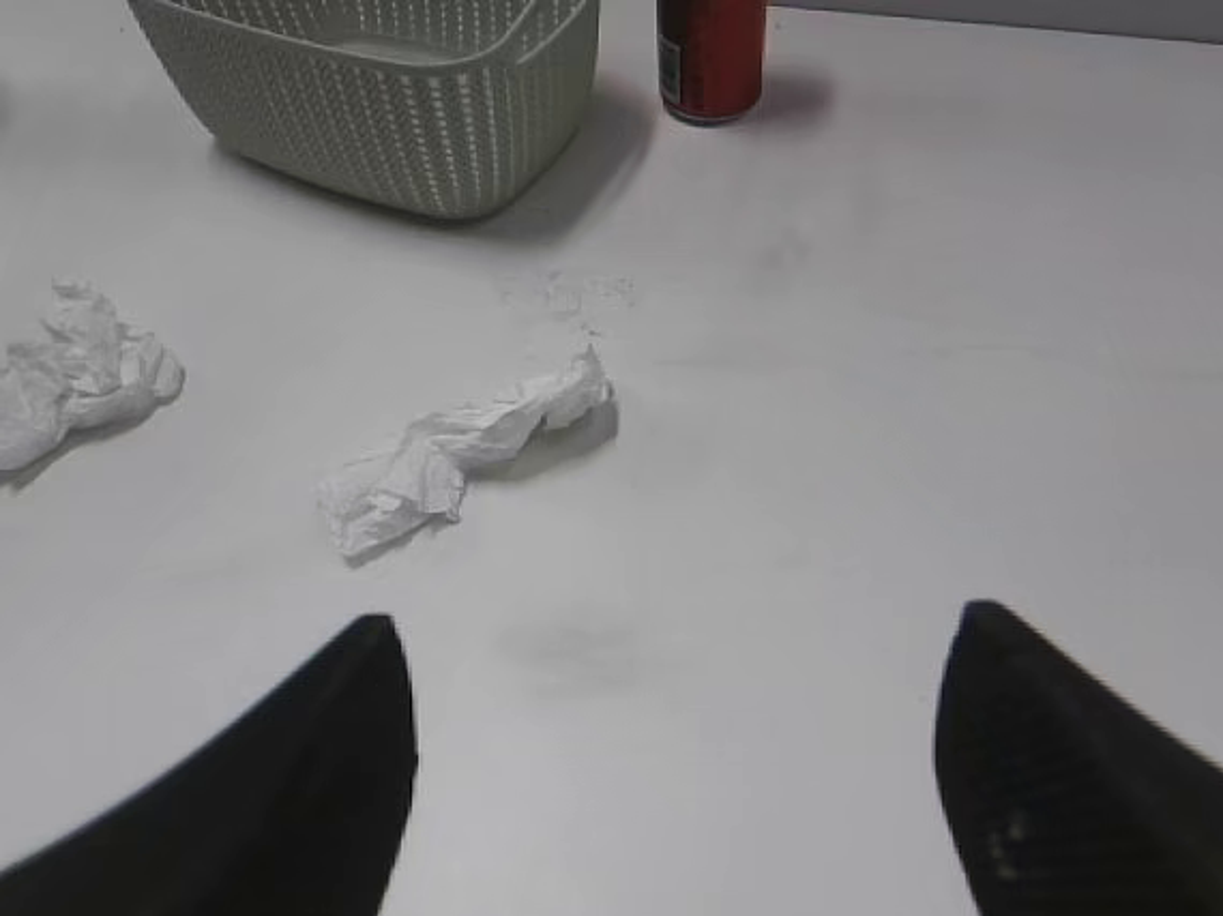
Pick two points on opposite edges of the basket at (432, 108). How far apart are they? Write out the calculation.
Physical span ≈ 19.0 cm
Opposite edges: (192, 109), (584, 109)
Span in pixels = 584 - 192 = 392 px
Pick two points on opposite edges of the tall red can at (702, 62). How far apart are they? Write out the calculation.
Physical span ≈ 5.2 cm
Opposite edges: (659, 62), (762, 62)
Span in pixels = 762 - 659 = 103 px
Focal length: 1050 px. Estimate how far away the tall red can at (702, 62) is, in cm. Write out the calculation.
Depth = focal length · physical span / span in pixels = 1050 · 5.2 / 103 = 53.0 cm
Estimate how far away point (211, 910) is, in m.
0.07
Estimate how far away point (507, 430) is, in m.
0.39
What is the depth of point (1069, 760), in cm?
8.9
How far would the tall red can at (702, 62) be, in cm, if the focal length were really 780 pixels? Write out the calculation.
Depth = focal length · physical span / span in pixels = 780 · 5.2 / 103 = 39.4 cm
